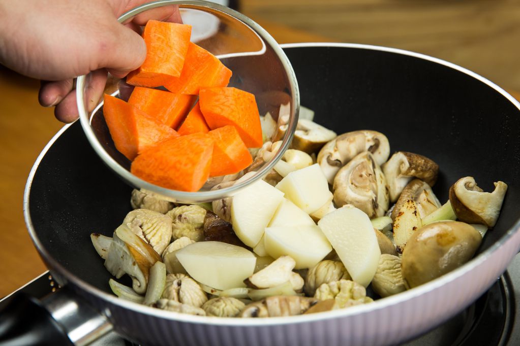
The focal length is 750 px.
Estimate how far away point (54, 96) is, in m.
0.40
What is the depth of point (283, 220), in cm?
37.9
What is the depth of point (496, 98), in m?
0.40
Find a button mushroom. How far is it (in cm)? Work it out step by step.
Position in the image: (437, 251)
Edge pixels: (402, 273), (475, 229)
Span in the image = √((475 - 402)² + (273 - 229)²) = 85 px
Actual span ≈ 3.9 cm
Distance = focal length · actual span / span in the image = 750 · 3.9 / 85 = 34.4 cm
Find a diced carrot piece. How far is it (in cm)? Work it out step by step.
Position in the image: (176, 162)
Edge pixels: (131, 171), (210, 155)
Span in the image = √((210 - 131)² + (171 - 155)²) = 81 px
Actual span ≈ 3.8 cm
Distance = focal length · actual span / span in the image = 750 · 3.8 / 81 = 35.2 cm
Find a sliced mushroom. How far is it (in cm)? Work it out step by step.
Position in the image: (279, 306)
Edge pixels: (241, 312), (317, 301)
Span in the image = √((317 - 241)² + (312 - 301)²) = 77 px
Actual span ≈ 3.3 cm
Distance = focal length · actual span / span in the image = 750 · 3.3 / 77 = 32.1 cm
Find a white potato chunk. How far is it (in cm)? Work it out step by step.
Position in the image: (217, 264)
Edge pixels: (177, 256), (253, 270)
Span in the image = √((253 - 177)² + (270 - 256)²) = 77 px
Actual span ≈ 3.8 cm
Distance = focal length · actual span / span in the image = 750 · 3.8 / 77 = 37.0 cm
